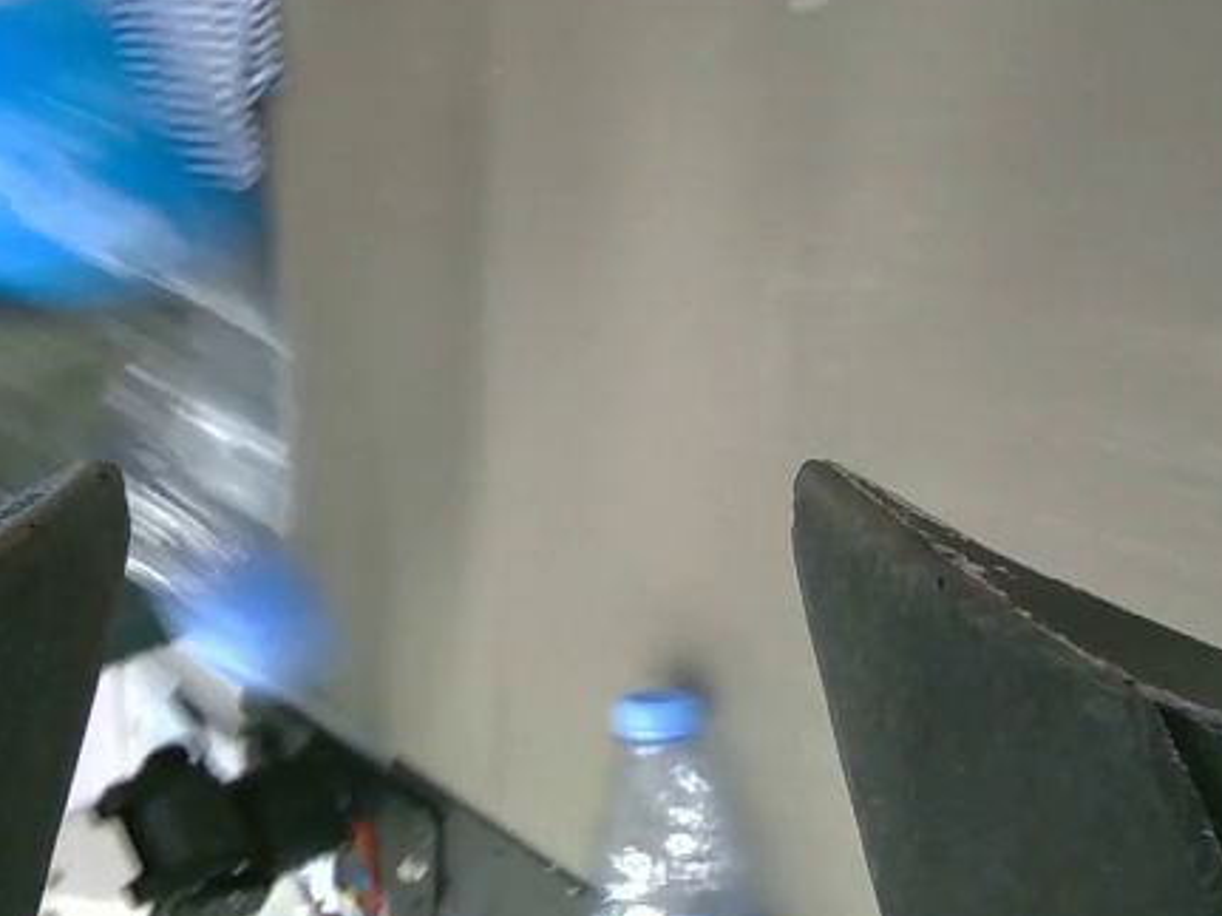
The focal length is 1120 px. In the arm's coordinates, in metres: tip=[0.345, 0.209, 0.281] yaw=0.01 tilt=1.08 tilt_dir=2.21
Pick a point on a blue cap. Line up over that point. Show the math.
Blue cap: pixel (667, 713)
Where the gripper would land: (1125, 354)
Error right in the picture: about -0.169 m
Error up in the picture: about -0.165 m
Picture right, in the arm's axes = (cos(yaw), sin(yaw)) = (cos(0.01), sin(0.01)) = (1.000, 0.010)
Picture up, in the arm's axes = (-sin(yaw), cos(yaw)) = (-0.010, 1.000)
Move = error right * picture right + error up * picture up = -0.169 * (1.000, 0.010) + (-0.165) * (-0.010, 1.000) = (-0.167, -0.167) m
Target = tip + move = (0.345, 0.209) + (-0.167, -0.167) = (0.178, 0.042) m
Length of the move = sqrt((-0.167)^2 + (-0.167)^2) = 0.236 m
Already lined up (within 0.02 m)? 0.236 >= 0.02, so no
